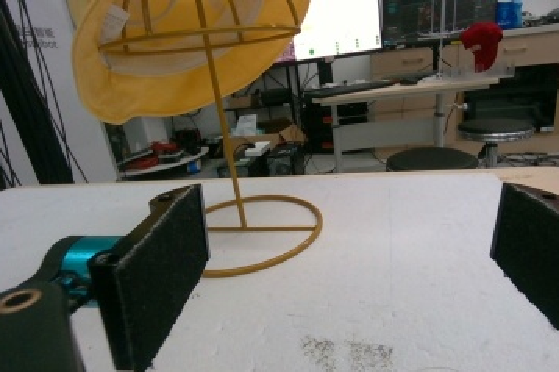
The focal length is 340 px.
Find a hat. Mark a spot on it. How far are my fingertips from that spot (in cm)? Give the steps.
Where the fingertips would meet: pixel (340, 206), depth: about 11.2 cm
Hat: pixel (483, 35), depth: about 138.2 cm
Ahead = object depth - fingertip depth = 138.2 - 11.2 = 127.0 cm
Right of the fingertips: about 68.6 cm
Down from the fingertips: about -62.8 cm
Distance = sqrt(ahead^2 + right^2 + down^2) = sqrt(127.0^2 + 68.6^2 + (-62.8)^2) = 157.4 cm
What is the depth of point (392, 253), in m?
0.273
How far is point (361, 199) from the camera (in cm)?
38.3
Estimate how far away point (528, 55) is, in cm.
222.2
